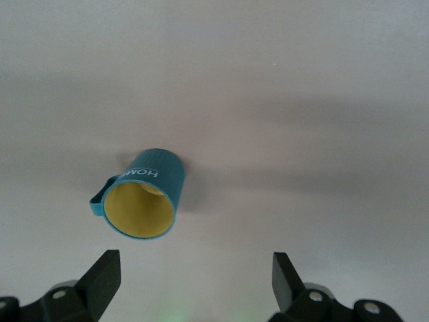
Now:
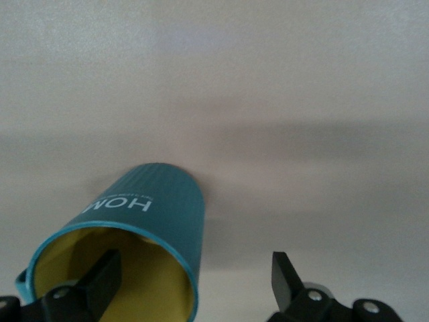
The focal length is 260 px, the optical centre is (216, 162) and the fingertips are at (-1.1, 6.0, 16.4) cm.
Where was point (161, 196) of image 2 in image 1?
[163, 171]
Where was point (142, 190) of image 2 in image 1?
[153, 166]
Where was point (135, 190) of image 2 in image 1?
[150, 166]
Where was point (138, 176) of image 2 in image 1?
[150, 157]
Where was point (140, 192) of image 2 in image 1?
[152, 167]
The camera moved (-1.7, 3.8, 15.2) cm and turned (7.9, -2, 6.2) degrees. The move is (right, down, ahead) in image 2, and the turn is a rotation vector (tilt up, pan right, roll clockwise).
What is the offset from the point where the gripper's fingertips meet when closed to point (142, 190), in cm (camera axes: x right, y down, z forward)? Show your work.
Match in image 1: (153, 166)
Lens distortion: small
With the camera's turn undone = (153, 166) rotated by (-7.9, 2, -6.2) degrees = (164, 208)
Parallax in x = 164 − 142 = 22 px
Pixels from centre = 164 − 216 = -52 px
Depth = (focal length × move right − pixels from centre × move ahead) / parallax = (260 × (-1.7) − (-52) × 15.2) / 22 = (-442 − (-790.4)) / 22 = 348.4 / 22 = 15.8 cm
Right of the camera = (x − centre x) × depth / focal length = (142 − 216) × 15.8 / 260 = -4.5 cm
Down from the camera = (y − centre y) × depth / focal length = (190 − 162) × 15.8 / 260 = 1.7 cm
Offset = (right, down, depth) − fingertips = (-4.5, 1.7, 15.8) − (-1.1, 6.0, 16.4) = (-3.4, -4.3, -0.6) cm
If I closed now, would that point be between the fingertips? no
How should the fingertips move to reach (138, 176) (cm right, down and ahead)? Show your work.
Match in image 1: (150, 157)
Lens distortion: small
With the camera's turn undone = (150, 157) rotated by (-7.9, 2, -6.2) degrees = (161, 200)
Parallax in y = 200 − 176 = 24 px
Pixels from centre = 200 − 162 = 38 px
Depth = (focal length × move down − pixels from centre × move ahead) / parallax = (260 × 3.8 − 38 × 15.2) / 24 = (988 − 577.6) / 24 = 410.4 / 24 = 17.1 cm
Right of the camera = (x − centre x) × depth / focal length = (138 − 216) × 17.1 / 260 = -5.1 cm
Down from the camera = (y − centre y) × depth / focal length = (176 − 162) × 17.1 / 260 = 0.9 cm
Offset = (right, down, depth) − fingertips = (-5.1, 0.9, 17.1) − (-1.1, 6.0, 16.4) = (-4.0, -5.1, 0.7) cm
If I closed now, would that point be between the fingertips? no
